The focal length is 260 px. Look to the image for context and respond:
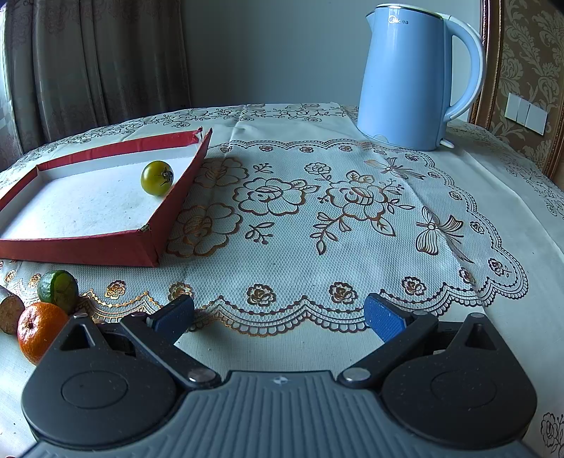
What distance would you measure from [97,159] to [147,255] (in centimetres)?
24.5

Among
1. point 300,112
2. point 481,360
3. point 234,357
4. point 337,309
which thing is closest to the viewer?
point 481,360

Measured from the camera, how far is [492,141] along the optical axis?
0.461 m

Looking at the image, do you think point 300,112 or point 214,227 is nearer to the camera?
point 214,227

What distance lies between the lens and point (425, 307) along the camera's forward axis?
150 mm

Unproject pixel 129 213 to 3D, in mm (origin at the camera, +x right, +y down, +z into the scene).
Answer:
(-146, -21, 227)

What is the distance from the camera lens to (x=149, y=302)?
0.154 m

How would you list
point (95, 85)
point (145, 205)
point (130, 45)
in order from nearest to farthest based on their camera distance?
1. point (145, 205)
2. point (95, 85)
3. point (130, 45)

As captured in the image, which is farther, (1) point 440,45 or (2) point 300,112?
(2) point 300,112

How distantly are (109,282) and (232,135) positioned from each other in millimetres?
281

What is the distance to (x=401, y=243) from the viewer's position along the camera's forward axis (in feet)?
0.642

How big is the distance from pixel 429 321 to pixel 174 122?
514mm

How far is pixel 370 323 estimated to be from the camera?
125 mm

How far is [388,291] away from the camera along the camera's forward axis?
0.532 ft

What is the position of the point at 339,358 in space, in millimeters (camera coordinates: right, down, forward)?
(33, 68, 130)

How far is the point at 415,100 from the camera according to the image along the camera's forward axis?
0.312m

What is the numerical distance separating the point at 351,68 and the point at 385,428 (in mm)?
1107

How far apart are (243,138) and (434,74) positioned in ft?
0.996

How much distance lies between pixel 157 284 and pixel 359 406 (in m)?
0.156

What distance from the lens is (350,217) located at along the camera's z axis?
0.727 ft

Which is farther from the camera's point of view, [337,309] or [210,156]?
[210,156]

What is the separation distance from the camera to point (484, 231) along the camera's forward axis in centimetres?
20.7

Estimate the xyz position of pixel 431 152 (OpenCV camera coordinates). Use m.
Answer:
(0.243, -0.131, 0.355)
